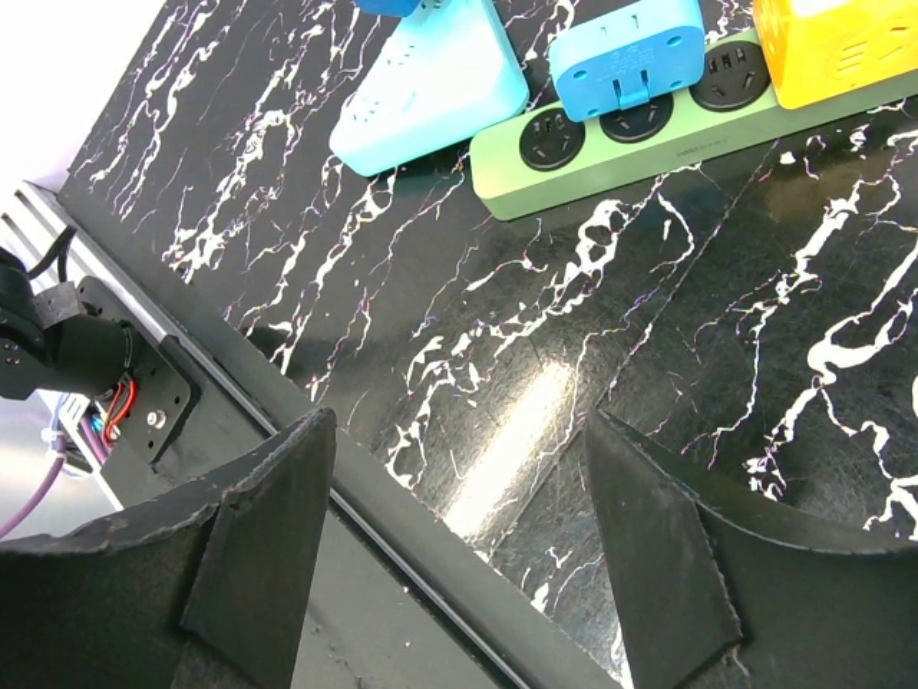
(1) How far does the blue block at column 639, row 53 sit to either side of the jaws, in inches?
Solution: 3.0 inches right
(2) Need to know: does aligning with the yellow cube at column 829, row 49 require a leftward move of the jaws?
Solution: No
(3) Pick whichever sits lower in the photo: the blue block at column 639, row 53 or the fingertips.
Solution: The fingertips
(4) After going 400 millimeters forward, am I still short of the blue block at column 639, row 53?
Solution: No
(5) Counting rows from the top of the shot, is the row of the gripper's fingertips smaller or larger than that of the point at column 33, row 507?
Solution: Smaller
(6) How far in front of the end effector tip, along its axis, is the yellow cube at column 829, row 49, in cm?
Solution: 14.5 centimeters
